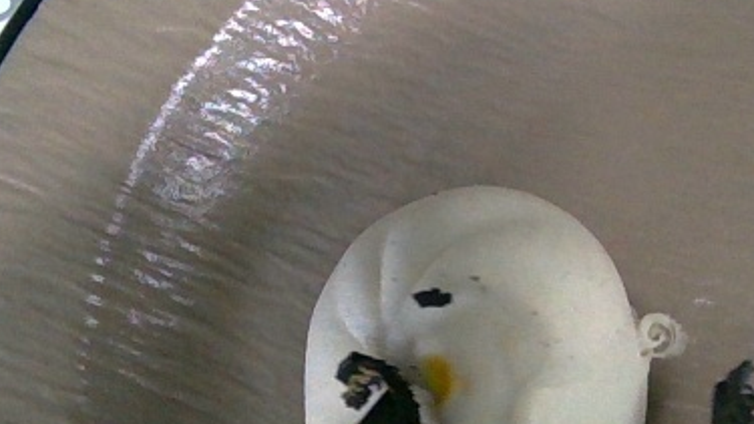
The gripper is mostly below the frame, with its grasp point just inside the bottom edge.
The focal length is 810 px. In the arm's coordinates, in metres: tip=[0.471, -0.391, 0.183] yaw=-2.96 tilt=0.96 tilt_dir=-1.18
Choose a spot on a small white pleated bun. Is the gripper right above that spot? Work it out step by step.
Small white pleated bun: at (505, 330)
Going straight down, the gripper lands at: (552, 407)
Error right in the picture ≈ -0.003 m
Error up in the picture ≈ 0.007 m
Picture right, in the arm's axes = (cos(yaw), sin(yaw)) = (cos(-2.96), sin(-2.96)) = (-0.984, -0.181)
Picture up, in the arm's axes = (-sin(yaw), cos(yaw)) = (0.181, -0.984)
Move = error right × picture right + error up × picture up = -0.003 × (-0.984, -0.181) + 0.007 × (0.181, -0.984) = (0.004, -0.006) m
Goal = tip + move = (0.471, -0.391) + (0.004, -0.006) = (0.475, -0.397) m
Length of the move = √(0.004² + (-0.006)²) = 0.007 m
Lined up (within 0.02 m)? 0.007 < 0.02, so yes
